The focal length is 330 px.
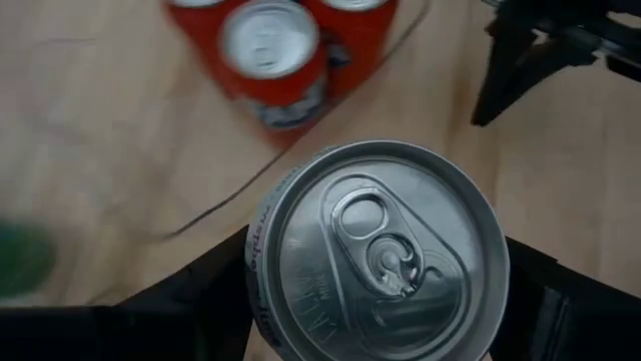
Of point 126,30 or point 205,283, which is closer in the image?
point 205,283

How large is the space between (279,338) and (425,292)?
3.5 centimetres

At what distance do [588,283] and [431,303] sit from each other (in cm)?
3.1

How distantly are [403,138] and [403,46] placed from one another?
0.324 feet

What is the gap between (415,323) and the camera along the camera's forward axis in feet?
0.242

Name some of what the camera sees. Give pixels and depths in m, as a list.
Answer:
- silver-white cylindrical metal can (380, 255): 0.077 m

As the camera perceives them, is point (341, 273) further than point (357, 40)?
No

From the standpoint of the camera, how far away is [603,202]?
290 mm

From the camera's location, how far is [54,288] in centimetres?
27.9

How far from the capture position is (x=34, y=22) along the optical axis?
1.108 ft

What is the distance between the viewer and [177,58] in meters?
0.326

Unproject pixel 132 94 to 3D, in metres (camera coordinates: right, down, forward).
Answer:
(-0.188, -0.088, 0.318)

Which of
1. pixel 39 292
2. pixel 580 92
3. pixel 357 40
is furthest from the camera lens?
pixel 580 92

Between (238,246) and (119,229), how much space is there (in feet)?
0.852

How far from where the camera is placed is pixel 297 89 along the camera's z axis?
19.0 centimetres

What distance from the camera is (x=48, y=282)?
28.0 centimetres

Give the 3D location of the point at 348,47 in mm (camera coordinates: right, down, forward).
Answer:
(16, -86, 206)

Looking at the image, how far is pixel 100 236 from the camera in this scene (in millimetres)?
288
